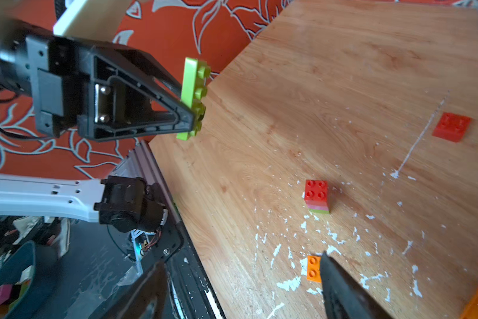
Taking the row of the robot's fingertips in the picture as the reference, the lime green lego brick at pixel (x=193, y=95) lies above it.
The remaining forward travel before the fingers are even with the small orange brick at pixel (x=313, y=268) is 0.133 meters.
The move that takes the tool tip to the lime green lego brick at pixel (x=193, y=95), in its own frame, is 0.042 meters left, 0.056 meters up and 0.104 meters forward.
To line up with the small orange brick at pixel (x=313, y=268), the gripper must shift right.
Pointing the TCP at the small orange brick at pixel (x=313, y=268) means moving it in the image down.
